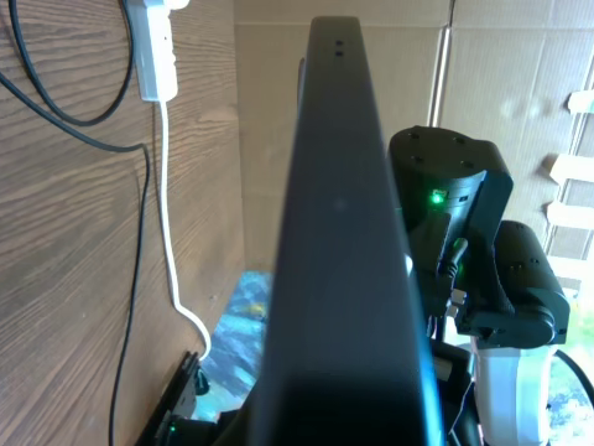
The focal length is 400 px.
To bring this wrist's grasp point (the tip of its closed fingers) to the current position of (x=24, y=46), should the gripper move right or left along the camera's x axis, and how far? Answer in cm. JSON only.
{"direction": "left", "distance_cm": 20.5}

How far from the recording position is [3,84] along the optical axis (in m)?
0.291

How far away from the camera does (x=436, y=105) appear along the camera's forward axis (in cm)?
87.5

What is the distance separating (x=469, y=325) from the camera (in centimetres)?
25.9

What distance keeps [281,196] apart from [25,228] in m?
0.707

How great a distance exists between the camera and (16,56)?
0.992 feet

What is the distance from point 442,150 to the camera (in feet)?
0.757

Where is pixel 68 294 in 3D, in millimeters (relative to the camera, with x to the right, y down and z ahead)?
(-213, 66, 376)

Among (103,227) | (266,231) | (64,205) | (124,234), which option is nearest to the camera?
(64,205)

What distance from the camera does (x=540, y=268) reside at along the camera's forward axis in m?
0.265

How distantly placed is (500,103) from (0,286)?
916 millimetres

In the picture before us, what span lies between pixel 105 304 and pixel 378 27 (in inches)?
28.98

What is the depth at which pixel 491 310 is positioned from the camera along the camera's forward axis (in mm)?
249

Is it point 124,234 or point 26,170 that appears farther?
point 124,234

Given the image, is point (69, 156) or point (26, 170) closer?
point (26, 170)

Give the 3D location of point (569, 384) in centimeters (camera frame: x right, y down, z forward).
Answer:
(77.6, 45.9, 112.2)

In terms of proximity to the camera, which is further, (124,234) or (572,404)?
(572,404)

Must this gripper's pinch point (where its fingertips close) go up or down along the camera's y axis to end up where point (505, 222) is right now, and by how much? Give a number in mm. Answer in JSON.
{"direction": "up", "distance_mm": 34}

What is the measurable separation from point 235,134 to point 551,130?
2.286 feet

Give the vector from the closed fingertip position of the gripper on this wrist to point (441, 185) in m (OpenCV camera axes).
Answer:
(0.074, -0.053, 0.112)

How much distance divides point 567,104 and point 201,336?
2.919ft

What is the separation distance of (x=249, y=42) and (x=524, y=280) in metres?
0.785

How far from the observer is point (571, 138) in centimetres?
86.6

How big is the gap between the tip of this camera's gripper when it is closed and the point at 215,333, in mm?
1147

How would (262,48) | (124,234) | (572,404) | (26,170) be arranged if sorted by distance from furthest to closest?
(572,404), (262,48), (124,234), (26,170)

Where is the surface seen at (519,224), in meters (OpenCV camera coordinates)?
(0.170, 0.001, 0.304)

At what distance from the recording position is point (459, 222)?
229 mm
